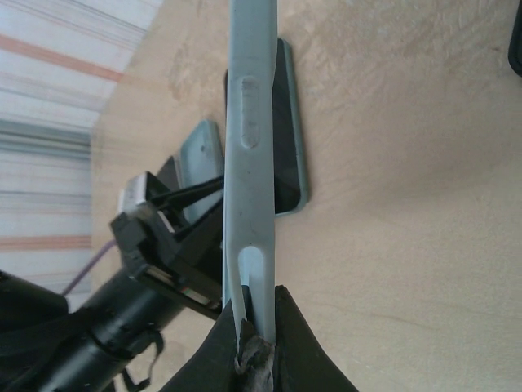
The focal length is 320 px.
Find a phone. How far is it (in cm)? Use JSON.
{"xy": [290, 181], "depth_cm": 24.4}
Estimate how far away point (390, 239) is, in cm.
18.9
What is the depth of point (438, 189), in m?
0.171
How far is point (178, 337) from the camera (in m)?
0.382
